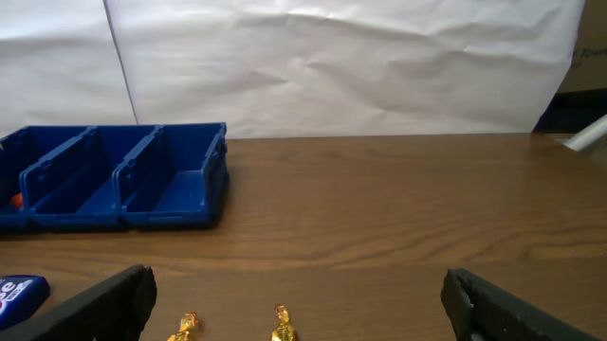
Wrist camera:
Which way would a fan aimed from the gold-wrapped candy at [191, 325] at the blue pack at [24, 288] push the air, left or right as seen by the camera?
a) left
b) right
a)
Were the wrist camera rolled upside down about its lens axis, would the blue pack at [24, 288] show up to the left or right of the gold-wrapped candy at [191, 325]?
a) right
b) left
a)
